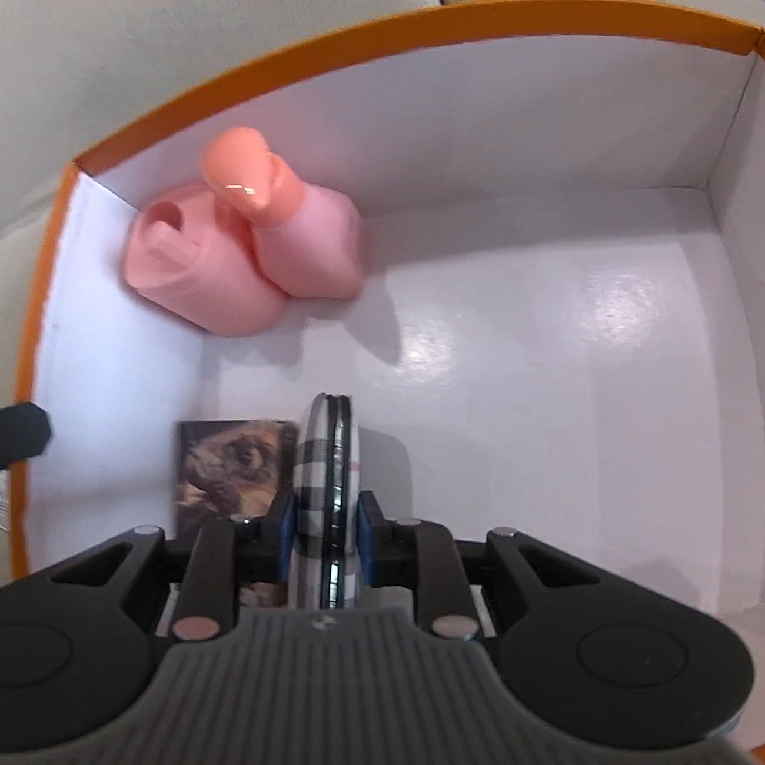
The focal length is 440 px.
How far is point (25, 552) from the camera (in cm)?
12.5
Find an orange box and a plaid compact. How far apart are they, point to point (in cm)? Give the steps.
Orange box: pixel (40, 330), depth ≈ 14.0 cm
Plaid compact: pixel (326, 471), depth ≈ 12.4 cm
Offset across the image ≈ 11.9 cm
Depth offset = 14.0 - 12.4 = 1.6 cm
Distance = √(offset across the image² + depth offset²) = √(11.9² + 1.6²) = 12.0 cm
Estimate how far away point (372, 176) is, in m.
0.177
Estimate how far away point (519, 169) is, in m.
0.163
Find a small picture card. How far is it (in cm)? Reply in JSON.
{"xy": [235, 465], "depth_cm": 18.8}
